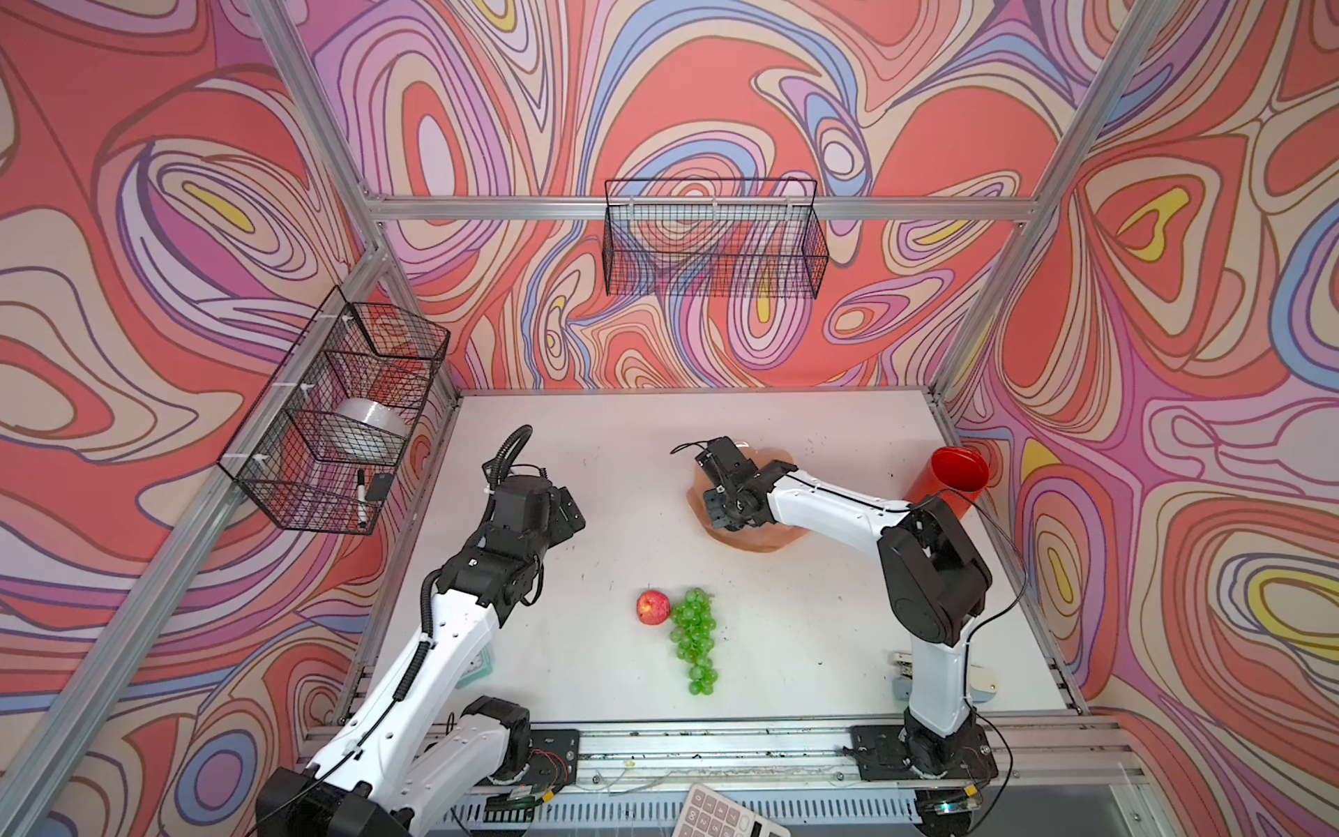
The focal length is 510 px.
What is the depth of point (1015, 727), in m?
0.792
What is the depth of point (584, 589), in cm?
93.0
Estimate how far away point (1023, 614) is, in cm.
89.8
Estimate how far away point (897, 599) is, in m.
0.540
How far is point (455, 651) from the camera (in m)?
0.478
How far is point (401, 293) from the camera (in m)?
1.029
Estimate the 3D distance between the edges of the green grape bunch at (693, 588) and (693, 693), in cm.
15.9
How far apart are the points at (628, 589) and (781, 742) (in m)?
0.343
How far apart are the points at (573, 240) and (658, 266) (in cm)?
17.4
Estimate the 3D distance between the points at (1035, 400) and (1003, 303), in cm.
23.3
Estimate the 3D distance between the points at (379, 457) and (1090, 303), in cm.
114.2
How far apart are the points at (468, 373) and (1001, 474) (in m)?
1.206
